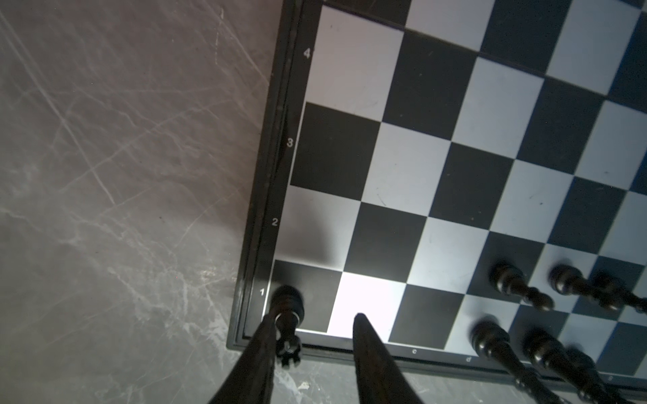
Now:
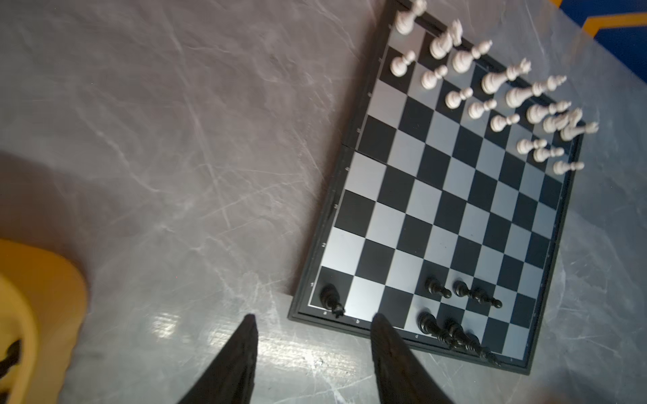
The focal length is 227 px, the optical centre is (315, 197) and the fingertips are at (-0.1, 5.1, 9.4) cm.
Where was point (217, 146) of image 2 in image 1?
[46, 49]
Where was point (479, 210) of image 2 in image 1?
[632, 116]
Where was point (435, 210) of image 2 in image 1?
[523, 127]
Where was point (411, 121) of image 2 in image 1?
out of view
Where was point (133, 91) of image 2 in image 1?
out of view
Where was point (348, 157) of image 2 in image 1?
[307, 21]
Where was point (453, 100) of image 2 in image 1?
out of view
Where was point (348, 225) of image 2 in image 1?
[321, 180]
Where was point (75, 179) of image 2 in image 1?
out of view
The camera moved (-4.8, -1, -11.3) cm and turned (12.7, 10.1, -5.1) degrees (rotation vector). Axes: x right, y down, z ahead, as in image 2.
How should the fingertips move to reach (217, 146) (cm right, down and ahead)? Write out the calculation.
Same point in image 1: (46, 49)
Lens distortion: small
Corrected for the turn = (46, 49) rotated by (-12.7, -10.1, 5.1) degrees = (-8, 60)
Disparity in x = -8 - 217 = -225 px
Pixels from centre = -8 - 315 = -323 px
Depth = (focal length * move right - pixels from centre * move ahead) / disparity = (227 * (-4.8) - (-323) * (-11.3)) / (-225) = (-1089.6 - 3649.9) / (-225) = -4739.5 / (-225) = 21.1 cm
Right of the camera: about -9.1 cm
Down from the camera: about -4.4 cm
Offset = (right, down, depth) - fingertips = (-9.1, -4.4, 21.1) - (-0.1, 5.1, 9.4) = (-9.0, -9.5, 11.7) cm
Between the fingers? no
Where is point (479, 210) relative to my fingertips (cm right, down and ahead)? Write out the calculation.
Same point in image 1: (632, 116)
Lens distortion: small
Corrected for the turn = (632, 116) rotated by (-12.7, -10.1, 5.1) degrees = (531, 199)
Disparity in x = 531 - 479 = 52 px
Pixels from centre = 531 - 315 = 216 px
Depth = (focal length * move right - pixels from centre * move ahead) / disparity = (227 * (-4.8) - 216 * (-11.3)) / 52 = (-1089.6 - (-2440.8)) / 52 = 1351.2 / 52 = 26.0 cm
Right of the camera = (x - centre x) * depth / focal length = (479 - 315) * 26.0 / 227 = 18.8 cm
Down from the camera = (y - centre y) * depth / focal length = (210 - 197) * 26.0 / 227 = 1.5 cm
Offset = (right, down, depth) - fingertips = (18.8, 1.5, 26.0) - (-0.1, 5.1, 9.4) = (18.9, -3.6, 16.6) cm
Between the fingers? no
